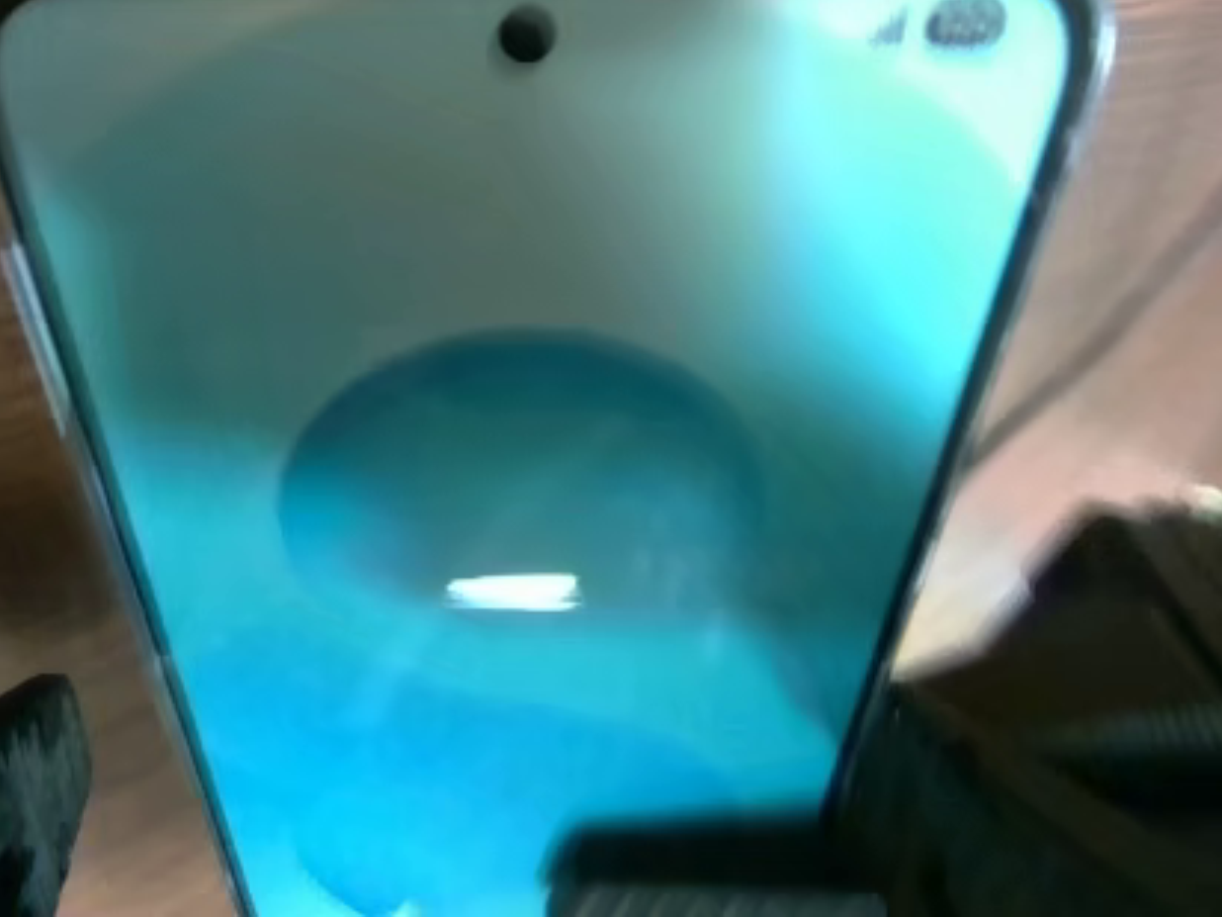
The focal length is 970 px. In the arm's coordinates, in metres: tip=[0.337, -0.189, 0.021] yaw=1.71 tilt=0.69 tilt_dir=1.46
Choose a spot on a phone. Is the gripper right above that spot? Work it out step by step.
Phone: pixel (523, 232)
Where the gripper would land: (478, 725)
Offset right in the image ≈ 0.002 m
Offset up in the image ≈ 0.054 m
Image right, in the arm's axes = (cos(yaw), sin(yaw)) = (cos(1.71), sin(1.71)) = (-0.139, 0.990)
Image up, in the arm's axes = (-sin(yaw), cos(yaw)) = (-0.990, -0.139)
Move = offset right * image right + offset up * image up = 0.002 * (-0.139, 0.990) + 0.054 * (-0.990, -0.139) = (-0.054, -0.006) m
New position = tip + move = (0.337, -0.189) + (-0.054, -0.006) = (0.283, -0.195) m
Distance to move = sqrt((-0.054)^2 + (-0.006)^2) = 0.054 m
Lined up (within 0.02 m)? 0.054 >= 0.02, so no
